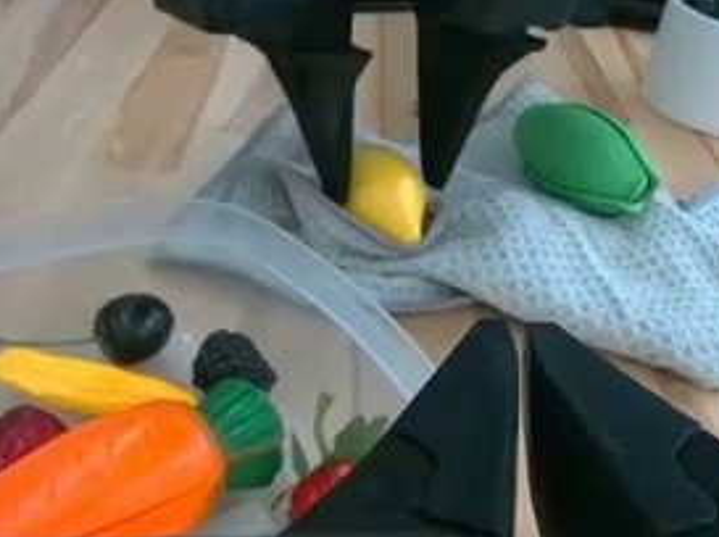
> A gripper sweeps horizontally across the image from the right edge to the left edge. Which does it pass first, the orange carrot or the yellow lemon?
the yellow lemon
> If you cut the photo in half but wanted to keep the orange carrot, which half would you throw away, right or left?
right
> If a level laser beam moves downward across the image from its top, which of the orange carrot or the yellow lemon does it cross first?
the yellow lemon
